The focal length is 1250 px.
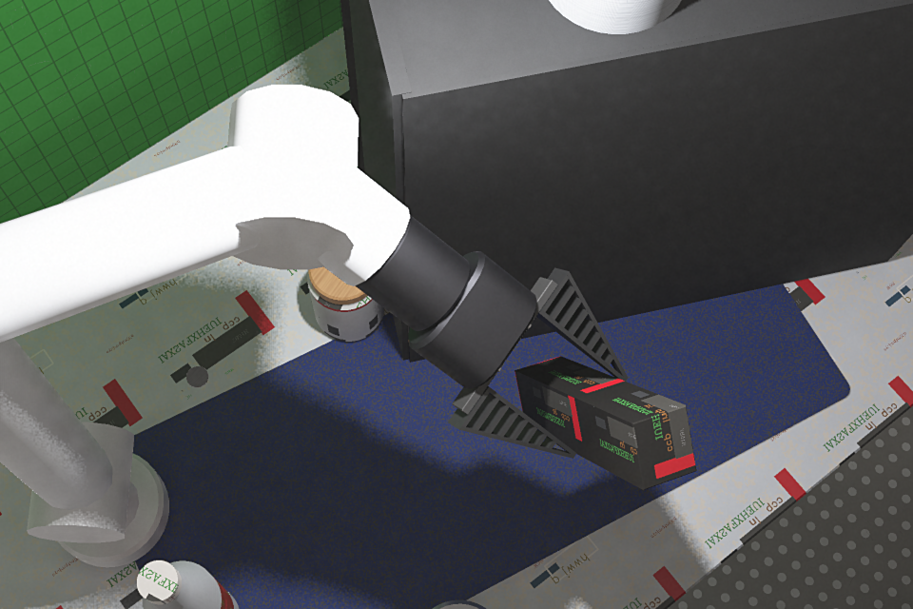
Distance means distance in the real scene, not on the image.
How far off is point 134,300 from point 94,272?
1.884ft

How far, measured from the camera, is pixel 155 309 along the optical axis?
124.7 centimetres

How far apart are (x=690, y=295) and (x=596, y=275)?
0.16 meters

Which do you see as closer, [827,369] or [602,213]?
[602,213]

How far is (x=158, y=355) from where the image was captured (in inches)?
48.42

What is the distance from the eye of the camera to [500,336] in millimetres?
806

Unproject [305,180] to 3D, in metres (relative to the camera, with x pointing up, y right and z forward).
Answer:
(0.072, -0.087, 0.725)

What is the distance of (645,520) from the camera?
3.886 feet

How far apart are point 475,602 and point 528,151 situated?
1.487 feet

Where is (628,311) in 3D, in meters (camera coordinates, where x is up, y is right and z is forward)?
(-0.007, 0.170, 1.241)

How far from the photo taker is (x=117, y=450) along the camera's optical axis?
1050mm

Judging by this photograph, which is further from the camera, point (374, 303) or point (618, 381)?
point (374, 303)

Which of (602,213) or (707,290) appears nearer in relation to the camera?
(602,213)

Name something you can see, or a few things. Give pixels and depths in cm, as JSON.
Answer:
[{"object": "coin", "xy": [197, 377], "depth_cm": 122.1}]

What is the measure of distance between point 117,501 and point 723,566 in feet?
3.64

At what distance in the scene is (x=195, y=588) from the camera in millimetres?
980

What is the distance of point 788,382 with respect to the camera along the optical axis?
1.24 m

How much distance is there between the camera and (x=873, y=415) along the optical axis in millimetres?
1227
